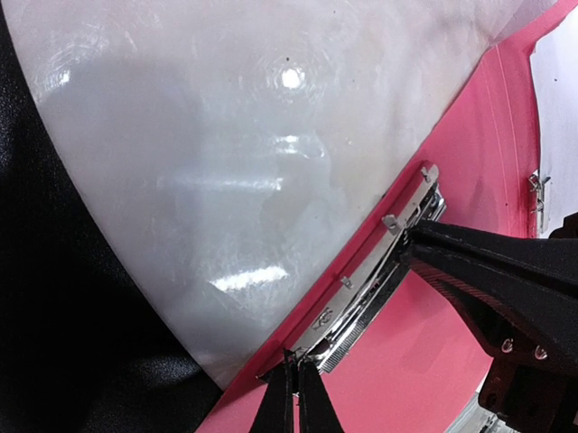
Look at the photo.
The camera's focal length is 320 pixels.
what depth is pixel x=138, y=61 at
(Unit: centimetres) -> ~5.4 cm
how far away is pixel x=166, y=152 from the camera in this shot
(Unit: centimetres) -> ~6.3 cm
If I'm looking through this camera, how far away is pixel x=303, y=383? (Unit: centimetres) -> ~7.8 cm
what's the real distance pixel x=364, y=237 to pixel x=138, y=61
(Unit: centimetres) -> ~8.4 cm
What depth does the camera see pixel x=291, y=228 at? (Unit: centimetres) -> ~8.7 cm
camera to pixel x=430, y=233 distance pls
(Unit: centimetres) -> ~10.3 cm
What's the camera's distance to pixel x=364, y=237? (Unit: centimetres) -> ~10.4 cm
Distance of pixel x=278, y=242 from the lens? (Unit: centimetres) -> ~8.6 cm
